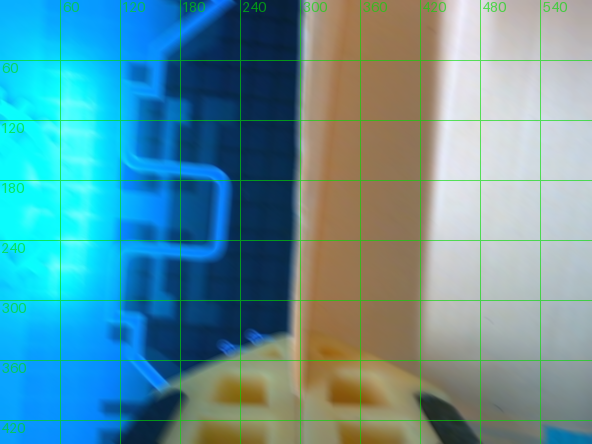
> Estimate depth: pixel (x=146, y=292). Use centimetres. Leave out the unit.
51.4
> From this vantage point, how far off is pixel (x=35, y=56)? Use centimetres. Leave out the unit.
47.7
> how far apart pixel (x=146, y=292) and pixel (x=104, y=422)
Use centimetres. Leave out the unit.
20.2
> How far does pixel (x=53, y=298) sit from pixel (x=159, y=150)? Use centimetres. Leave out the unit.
25.6
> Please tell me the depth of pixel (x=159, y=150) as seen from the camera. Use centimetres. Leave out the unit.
50.3
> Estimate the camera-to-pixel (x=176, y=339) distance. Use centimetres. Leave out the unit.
52.3
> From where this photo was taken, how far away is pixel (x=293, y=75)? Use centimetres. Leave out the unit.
51.5
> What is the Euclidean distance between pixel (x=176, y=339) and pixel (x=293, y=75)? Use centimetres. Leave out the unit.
41.8
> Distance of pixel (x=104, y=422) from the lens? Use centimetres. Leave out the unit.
52.1
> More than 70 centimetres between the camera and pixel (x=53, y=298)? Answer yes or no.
No.
